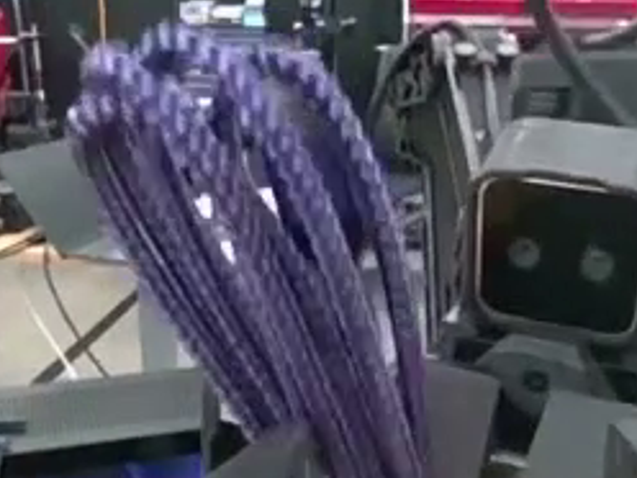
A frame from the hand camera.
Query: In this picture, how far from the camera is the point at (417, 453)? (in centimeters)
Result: 11.5
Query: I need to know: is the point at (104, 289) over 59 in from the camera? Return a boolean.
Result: True
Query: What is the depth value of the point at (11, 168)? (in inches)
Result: 71.4
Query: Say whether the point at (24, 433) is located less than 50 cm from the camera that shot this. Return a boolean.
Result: False
